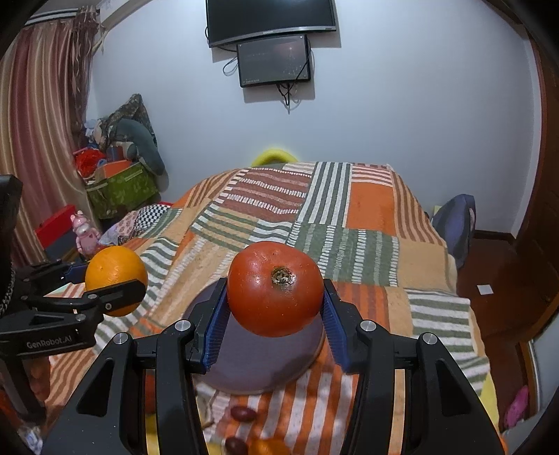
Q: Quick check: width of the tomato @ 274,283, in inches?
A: Approx. 2 in
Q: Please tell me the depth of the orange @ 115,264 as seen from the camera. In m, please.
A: Approx. 0.14 m
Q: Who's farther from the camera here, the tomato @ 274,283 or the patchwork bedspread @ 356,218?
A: The patchwork bedspread
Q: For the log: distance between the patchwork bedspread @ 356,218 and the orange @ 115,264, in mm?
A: Approx. 425 mm
